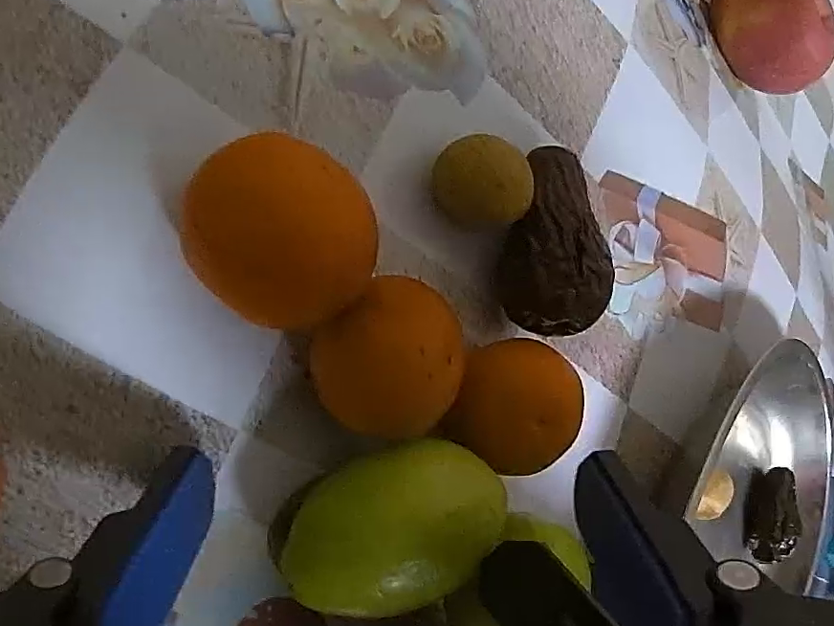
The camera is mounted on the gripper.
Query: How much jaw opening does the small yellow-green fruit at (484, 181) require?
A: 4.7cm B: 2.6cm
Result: B
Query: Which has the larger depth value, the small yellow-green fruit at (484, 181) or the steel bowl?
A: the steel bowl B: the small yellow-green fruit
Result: A
